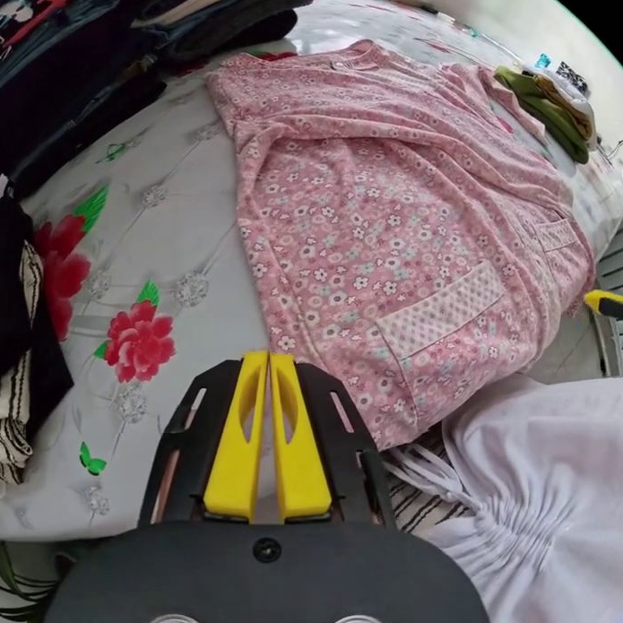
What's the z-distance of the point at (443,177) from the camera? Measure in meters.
0.280 meters
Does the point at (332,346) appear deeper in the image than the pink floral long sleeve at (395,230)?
no
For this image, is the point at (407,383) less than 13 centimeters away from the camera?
no
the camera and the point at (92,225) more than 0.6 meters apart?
no
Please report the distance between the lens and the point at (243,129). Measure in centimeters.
27.7 centimeters
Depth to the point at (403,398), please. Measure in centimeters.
22.2 centimeters
